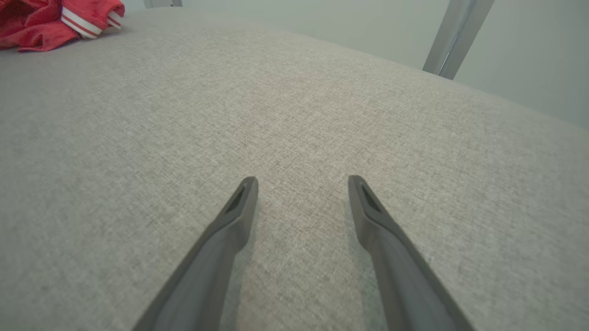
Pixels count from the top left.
How far into the scene is the spot at (212, 55), counting from the camera, in centimeters?
roughly 23.7 cm
Estimate depth: the spot at (388, 255). (Unit: centimeters)
roughly 7.1 cm
Roughly how far is the spot at (518, 136) from the spot at (534, 168) in the actual scene, in centimeters?
roughly 3.7 cm
